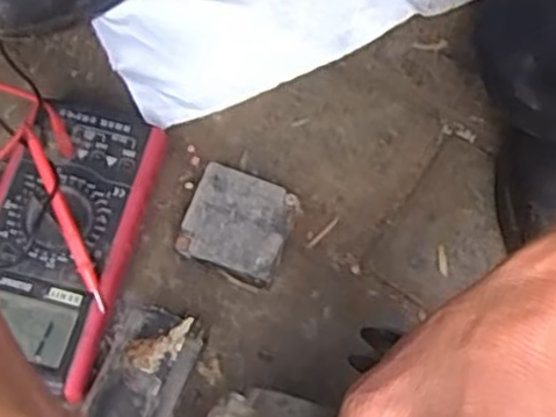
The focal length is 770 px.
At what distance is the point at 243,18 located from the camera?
1.860ft

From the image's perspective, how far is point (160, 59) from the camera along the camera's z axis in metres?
0.55

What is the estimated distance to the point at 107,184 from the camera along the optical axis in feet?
1.56

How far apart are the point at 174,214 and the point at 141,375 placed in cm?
12.5

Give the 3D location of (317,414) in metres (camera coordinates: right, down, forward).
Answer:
(0.016, 0.086, 0.318)

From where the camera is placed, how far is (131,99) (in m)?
0.53

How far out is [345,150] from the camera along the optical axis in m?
0.53

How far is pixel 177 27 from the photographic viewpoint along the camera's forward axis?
0.56 metres

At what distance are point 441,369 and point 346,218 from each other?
27.1 centimetres

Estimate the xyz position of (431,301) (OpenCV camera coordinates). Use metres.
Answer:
(0.096, 0.059, 0.483)

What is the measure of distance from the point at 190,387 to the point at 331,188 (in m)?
0.16

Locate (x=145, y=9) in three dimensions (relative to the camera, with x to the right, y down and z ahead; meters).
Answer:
(-0.095, -0.140, 0.562)

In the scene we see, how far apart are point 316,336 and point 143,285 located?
0.11 meters

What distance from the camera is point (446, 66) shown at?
556mm

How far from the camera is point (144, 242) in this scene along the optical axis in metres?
0.50

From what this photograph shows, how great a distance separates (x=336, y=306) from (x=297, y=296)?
25mm

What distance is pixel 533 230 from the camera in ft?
1.54

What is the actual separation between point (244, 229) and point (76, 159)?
113 mm
